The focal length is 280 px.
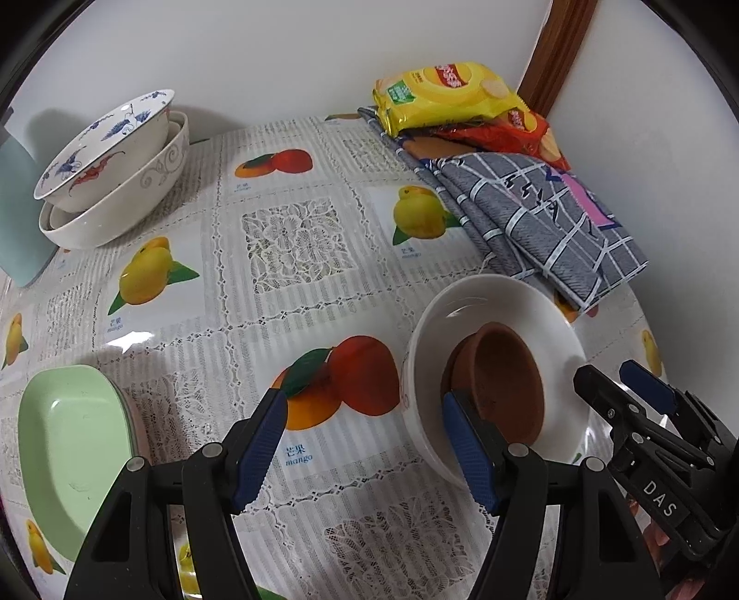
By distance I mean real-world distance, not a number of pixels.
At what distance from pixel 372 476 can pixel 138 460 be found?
0.127 meters

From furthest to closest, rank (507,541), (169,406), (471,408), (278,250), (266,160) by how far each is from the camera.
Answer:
(266,160) → (278,250) → (169,406) → (471,408) → (507,541)

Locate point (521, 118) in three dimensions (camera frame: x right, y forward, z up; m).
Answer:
(0.223, 0.281, 0.289)

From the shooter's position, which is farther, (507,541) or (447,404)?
(447,404)

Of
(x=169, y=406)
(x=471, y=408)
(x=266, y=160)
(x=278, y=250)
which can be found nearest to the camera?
(x=471, y=408)

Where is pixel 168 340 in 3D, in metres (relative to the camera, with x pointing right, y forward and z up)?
(-0.137, 0.165, -0.013)

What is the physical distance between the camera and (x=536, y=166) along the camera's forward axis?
24.3 cm

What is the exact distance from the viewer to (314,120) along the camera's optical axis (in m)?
0.311

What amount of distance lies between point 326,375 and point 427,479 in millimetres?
91

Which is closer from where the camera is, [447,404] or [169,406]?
[447,404]

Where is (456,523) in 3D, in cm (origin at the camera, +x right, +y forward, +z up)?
(5.9, 14.2, -12.9)

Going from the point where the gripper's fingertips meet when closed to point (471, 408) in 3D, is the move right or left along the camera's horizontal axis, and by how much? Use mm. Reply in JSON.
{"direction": "right", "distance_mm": 40}

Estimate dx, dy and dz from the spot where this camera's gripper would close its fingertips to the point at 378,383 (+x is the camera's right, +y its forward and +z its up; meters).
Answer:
(0.008, 0.043, -0.004)

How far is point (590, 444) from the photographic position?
0.170 meters

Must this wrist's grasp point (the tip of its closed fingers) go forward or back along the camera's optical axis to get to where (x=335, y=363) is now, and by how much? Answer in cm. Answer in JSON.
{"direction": "forward", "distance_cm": 4.4}

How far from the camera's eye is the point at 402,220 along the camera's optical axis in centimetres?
23.6

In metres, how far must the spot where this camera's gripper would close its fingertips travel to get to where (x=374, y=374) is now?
0.045

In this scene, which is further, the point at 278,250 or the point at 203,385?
the point at 278,250

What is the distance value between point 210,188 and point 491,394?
0.967 ft

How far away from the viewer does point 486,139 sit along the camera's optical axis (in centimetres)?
28.8

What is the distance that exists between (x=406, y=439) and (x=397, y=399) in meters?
0.026

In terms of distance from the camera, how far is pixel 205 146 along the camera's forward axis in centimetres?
26.8

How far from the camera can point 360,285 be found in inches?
8.03

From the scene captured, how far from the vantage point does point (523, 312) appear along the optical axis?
157 millimetres

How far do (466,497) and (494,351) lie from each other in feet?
0.320

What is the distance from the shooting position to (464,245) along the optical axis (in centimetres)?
23.7

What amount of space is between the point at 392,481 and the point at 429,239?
191 millimetres
